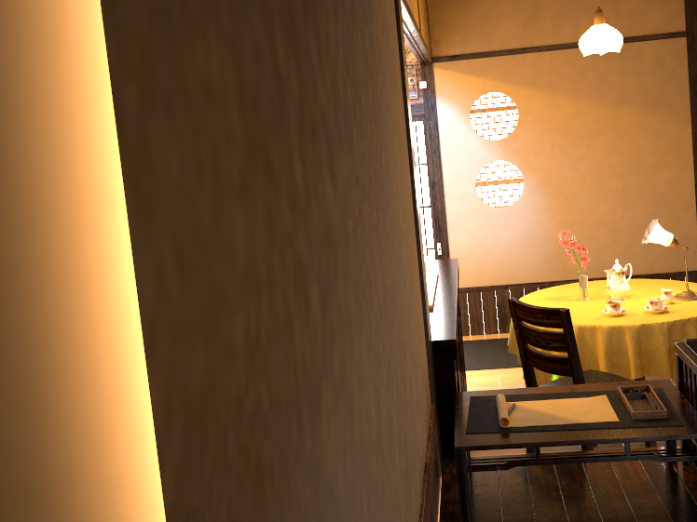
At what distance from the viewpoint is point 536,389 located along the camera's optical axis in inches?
135

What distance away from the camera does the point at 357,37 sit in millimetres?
1886

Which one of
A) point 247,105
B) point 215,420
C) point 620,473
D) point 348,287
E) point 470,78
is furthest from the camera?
point 470,78

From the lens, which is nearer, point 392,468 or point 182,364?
point 182,364

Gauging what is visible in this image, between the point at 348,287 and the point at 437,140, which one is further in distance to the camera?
the point at 437,140

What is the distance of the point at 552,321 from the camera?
4.06 meters

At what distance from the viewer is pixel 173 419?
606mm

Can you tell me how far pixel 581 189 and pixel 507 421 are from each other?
443 centimetres

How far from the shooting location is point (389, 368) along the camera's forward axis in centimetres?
202

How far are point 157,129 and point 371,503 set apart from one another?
109 cm

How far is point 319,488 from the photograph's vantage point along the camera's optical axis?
1092 mm

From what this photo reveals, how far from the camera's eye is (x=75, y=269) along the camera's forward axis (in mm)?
608

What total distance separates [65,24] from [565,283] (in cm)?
695

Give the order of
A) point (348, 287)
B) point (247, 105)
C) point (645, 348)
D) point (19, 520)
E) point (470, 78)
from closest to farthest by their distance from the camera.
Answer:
point (19, 520), point (247, 105), point (348, 287), point (645, 348), point (470, 78)

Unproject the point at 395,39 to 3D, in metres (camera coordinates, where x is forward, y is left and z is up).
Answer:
(3.10, -0.18, 0.84)

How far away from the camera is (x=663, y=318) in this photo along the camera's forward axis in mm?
4627

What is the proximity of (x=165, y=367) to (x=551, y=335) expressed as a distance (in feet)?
12.1

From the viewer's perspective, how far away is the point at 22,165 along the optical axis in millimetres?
543

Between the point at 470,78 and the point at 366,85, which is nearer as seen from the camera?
the point at 366,85

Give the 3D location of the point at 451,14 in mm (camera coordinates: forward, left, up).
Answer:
(6985, -886, 2127)

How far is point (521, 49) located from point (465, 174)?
46.2 inches

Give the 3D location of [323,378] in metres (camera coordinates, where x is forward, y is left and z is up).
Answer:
(1.18, 0.03, -0.16)

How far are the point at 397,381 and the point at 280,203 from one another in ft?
4.13
